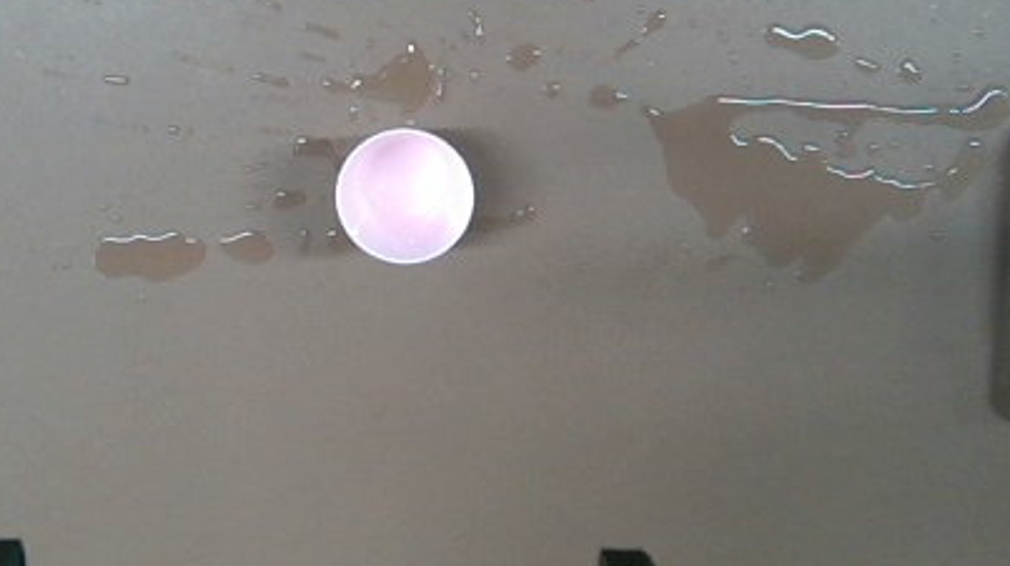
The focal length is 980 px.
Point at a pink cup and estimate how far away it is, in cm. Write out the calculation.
Pixel: (407, 199)
Edge pixels: (404, 128), (404, 264)
Size in the image = 264 - 128 = 136 px
True size ≈ 7.7 cm
Distance = focal length * true size / size in the image = 980 * 7.7 / 136 = 55.5 cm
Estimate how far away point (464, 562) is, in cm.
68.7
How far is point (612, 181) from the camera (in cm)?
62.7
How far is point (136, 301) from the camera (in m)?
0.648
